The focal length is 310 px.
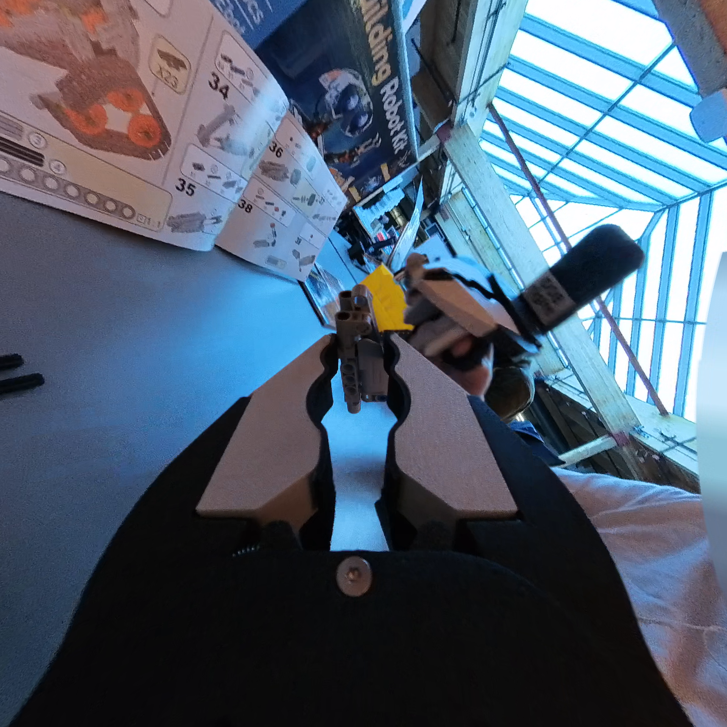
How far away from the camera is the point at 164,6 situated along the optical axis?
0.473 ft

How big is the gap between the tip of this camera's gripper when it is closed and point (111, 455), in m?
0.114

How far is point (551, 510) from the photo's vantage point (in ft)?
0.207

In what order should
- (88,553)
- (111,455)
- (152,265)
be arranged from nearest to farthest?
(88,553) → (111,455) → (152,265)

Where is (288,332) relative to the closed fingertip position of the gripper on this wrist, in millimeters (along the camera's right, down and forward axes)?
(-77, -17, 162)

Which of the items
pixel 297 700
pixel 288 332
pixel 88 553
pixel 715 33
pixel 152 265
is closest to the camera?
pixel 297 700

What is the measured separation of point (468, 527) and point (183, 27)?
0.810 ft

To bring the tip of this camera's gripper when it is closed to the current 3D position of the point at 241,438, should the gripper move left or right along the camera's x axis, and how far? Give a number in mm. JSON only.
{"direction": "left", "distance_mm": 32}

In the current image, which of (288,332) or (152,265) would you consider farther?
(288,332)

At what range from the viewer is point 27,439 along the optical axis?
9.8 centimetres

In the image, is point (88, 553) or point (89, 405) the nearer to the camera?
point (88, 553)

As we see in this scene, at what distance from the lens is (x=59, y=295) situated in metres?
0.131

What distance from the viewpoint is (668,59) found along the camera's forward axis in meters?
3.610

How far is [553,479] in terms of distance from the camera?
0.070m

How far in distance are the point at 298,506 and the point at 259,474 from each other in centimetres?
1.2

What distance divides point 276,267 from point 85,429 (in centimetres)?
27.8

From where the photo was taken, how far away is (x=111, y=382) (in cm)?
13.1

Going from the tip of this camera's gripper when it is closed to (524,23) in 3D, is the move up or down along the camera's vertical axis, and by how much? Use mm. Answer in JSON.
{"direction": "up", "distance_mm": 4859}

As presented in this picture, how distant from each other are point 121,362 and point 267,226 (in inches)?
8.19

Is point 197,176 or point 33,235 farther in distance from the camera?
point 197,176

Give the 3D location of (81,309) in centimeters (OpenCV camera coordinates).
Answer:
(-12.6, -2.4, 13.6)

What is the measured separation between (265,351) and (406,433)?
19.8cm

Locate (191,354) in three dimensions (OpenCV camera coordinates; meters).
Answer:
(-0.102, -0.005, 0.181)

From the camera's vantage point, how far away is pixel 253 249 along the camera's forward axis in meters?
0.302

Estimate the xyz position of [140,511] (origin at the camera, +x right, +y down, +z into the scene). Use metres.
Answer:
(-0.047, 0.031, 0.064)

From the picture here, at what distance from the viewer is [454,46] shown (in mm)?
4742

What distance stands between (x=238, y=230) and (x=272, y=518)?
0.280m
